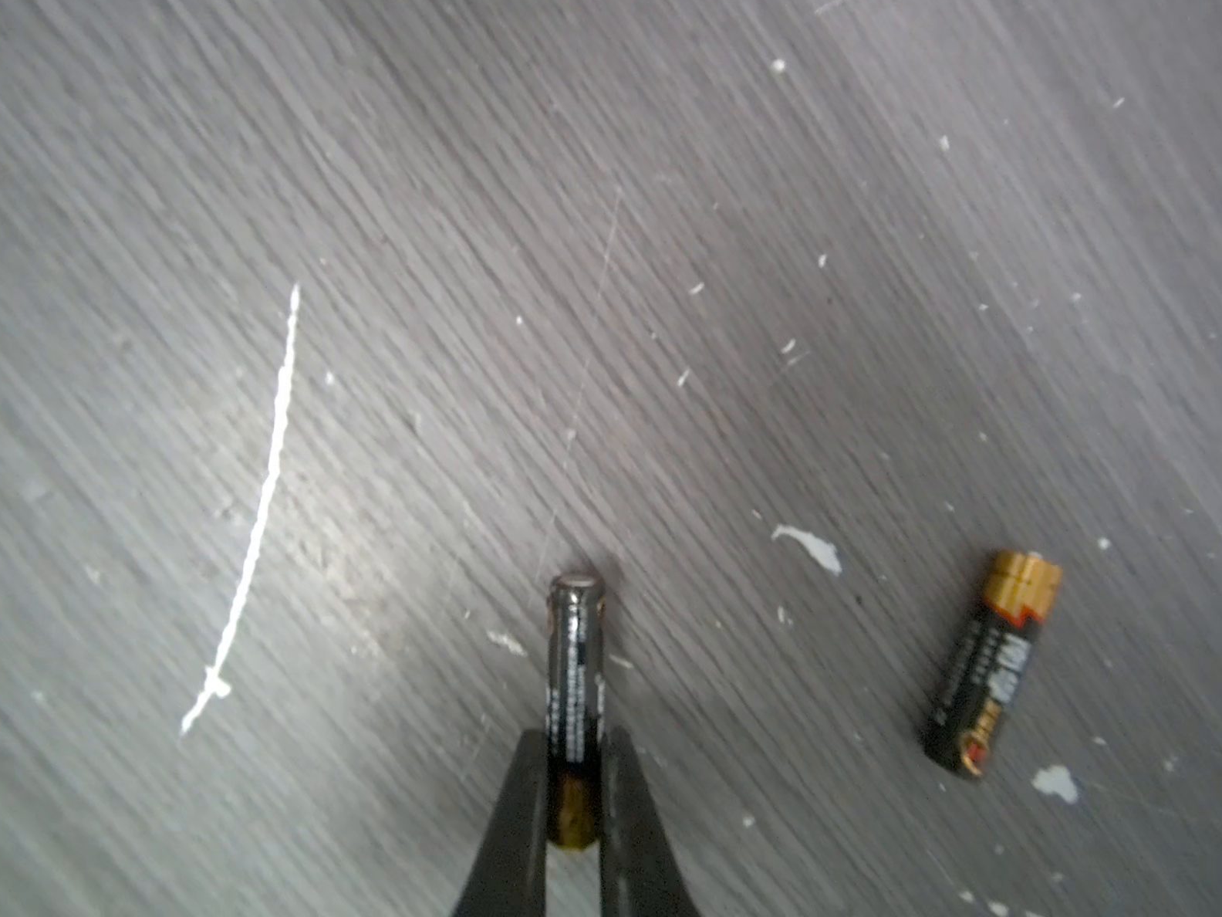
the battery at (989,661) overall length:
0.043 meters
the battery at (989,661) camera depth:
0.102 meters
